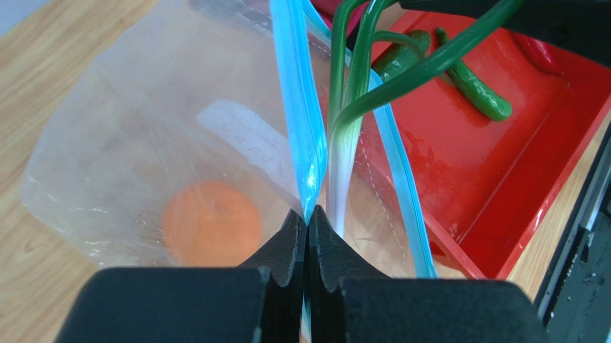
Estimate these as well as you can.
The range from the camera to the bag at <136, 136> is 31.5 centimeters.
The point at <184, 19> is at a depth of 34.2 centimeters.
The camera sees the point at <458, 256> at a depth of 33.2 centimeters.
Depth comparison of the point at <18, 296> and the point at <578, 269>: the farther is the point at <578, 269>.
